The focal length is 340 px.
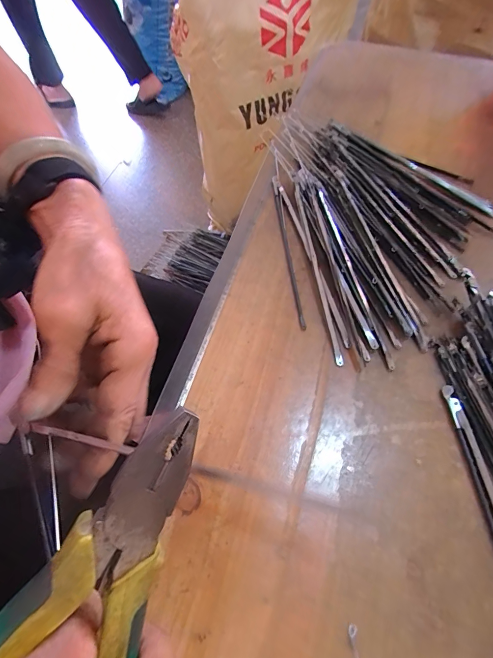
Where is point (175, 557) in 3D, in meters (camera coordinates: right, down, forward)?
(-0.037, 0.120, 0.181)

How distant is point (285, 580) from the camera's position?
177 mm

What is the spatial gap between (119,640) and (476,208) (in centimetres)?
38.9

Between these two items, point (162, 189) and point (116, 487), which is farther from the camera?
point (162, 189)

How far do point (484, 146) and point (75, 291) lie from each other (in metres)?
0.518

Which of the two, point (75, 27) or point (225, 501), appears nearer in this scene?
point (225, 501)

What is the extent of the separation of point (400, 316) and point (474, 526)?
13.6 cm

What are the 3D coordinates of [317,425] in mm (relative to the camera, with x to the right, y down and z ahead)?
(46, 62, 220)

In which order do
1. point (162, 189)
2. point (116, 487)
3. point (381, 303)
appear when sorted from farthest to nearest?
1. point (162, 189)
2. point (381, 303)
3. point (116, 487)

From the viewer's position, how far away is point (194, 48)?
0.691 m

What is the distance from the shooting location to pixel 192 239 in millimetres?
936

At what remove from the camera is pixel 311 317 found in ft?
0.847

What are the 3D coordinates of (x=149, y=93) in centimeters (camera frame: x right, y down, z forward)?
(-42.8, -103.2, 150.6)

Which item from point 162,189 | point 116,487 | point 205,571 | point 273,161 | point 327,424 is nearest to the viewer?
point 116,487

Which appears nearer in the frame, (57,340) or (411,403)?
(57,340)

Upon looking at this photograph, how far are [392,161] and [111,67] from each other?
5.346 feet

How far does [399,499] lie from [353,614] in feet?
0.202

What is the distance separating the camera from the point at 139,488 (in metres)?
0.115

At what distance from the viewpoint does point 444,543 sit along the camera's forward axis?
18.5 centimetres

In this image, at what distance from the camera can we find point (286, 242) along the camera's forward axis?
29.4cm

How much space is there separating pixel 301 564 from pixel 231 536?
39 millimetres

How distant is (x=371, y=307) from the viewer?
0.258 m

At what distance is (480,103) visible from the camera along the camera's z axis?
459mm
